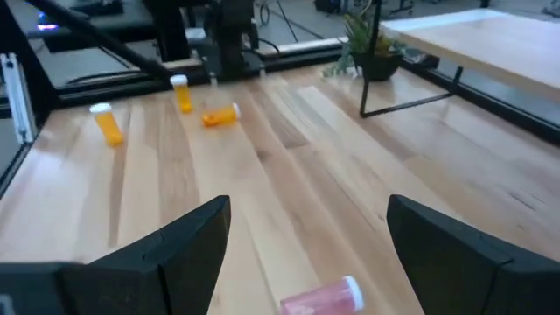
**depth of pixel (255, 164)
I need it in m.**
about 0.388 m

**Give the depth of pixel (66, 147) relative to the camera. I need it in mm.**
about 438 mm

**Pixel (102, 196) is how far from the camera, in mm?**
about 348 mm

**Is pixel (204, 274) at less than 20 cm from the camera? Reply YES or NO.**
YES

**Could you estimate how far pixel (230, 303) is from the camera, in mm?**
about 239 mm

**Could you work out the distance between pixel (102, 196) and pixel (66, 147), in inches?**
about 6.3 in

